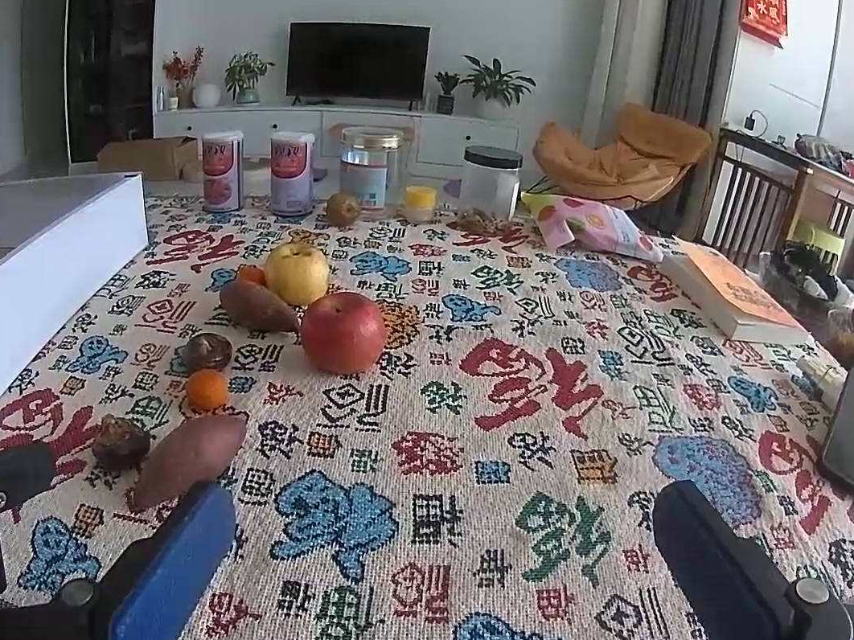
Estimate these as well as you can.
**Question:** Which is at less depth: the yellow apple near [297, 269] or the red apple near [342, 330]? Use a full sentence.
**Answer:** Comparing how far the yellow apple near [297, 269] and the red apple near [342, 330] are from the camera, the nearer is the red apple.

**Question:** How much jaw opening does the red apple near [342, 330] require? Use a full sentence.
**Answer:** In reality, the red apple near [342, 330] is 6.6 cm wide.

